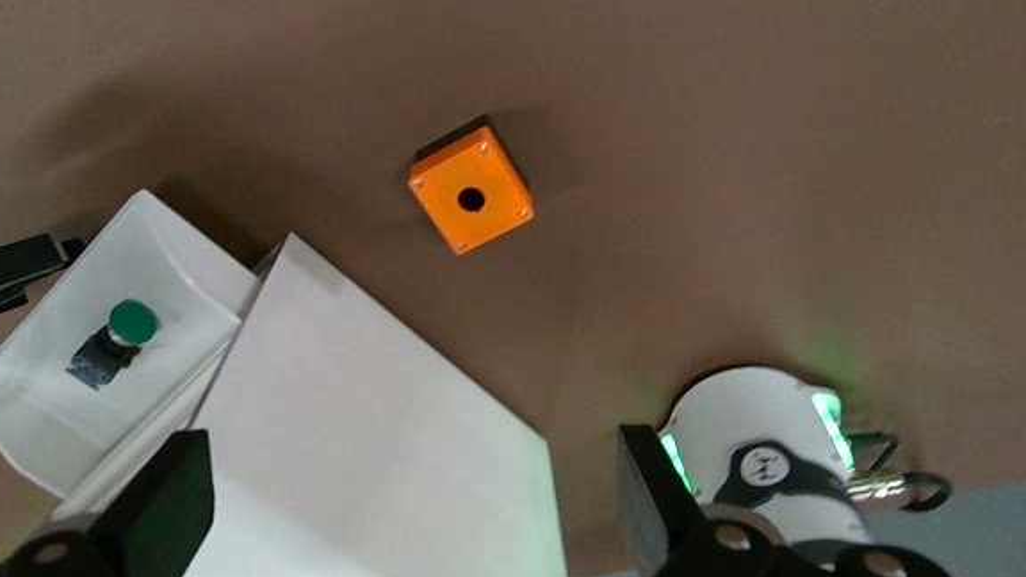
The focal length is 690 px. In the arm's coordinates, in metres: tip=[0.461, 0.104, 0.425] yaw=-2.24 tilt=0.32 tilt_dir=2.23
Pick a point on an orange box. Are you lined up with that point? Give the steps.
Orange box: at (465, 180)
Going straight down, the gripper lands at: (482, 40)
Error right in the image ≈ -0.011 m
Error up in the image ≈ -0.096 m
Image right, in the arm's axes = (cos(yaw), sin(yaw)) = (cos(-2.24), sin(-2.24)) = (-0.620, -0.784)
Image up, in the arm's axes = (-sin(yaw), cos(yaw)) = (0.784, -0.620)
Move = error right × image right + error up × image up = -0.011 × (-0.620, -0.784) + (-0.096) × (0.784, -0.620) = (-0.068, 0.068) m
Goal = tip + move = (0.461, 0.104) + (-0.068, 0.068) = (0.393, 0.172) m
Distance to move = √((-0.068)² + 0.068²) = 0.096 m
Lined up (within 0.02 m)? 0.096 ≥ 0.02, so no
